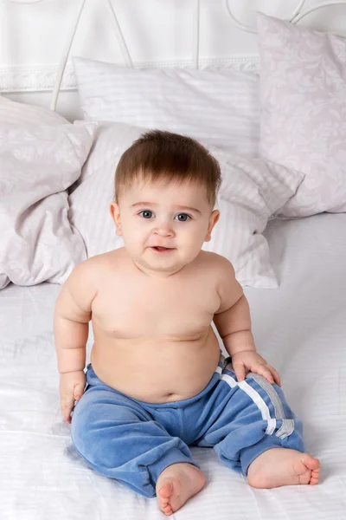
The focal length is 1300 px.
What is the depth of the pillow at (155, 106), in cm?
239.9
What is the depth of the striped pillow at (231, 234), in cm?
218.3
